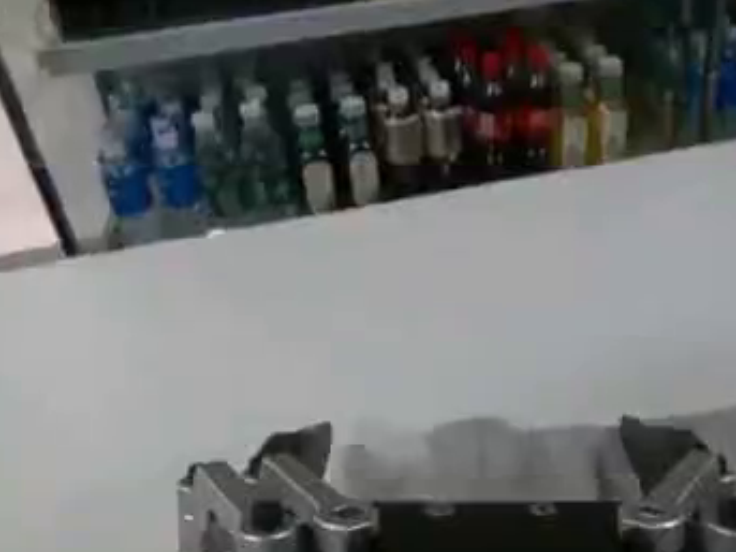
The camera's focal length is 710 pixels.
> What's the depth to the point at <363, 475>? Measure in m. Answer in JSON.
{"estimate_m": 0.221}
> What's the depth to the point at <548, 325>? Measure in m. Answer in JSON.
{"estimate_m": 0.268}
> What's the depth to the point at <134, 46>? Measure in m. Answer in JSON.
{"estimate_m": 0.995}
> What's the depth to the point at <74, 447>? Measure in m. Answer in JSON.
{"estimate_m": 0.250}
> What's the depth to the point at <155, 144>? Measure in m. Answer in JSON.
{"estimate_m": 1.096}
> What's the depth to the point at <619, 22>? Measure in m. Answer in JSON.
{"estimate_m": 1.163}
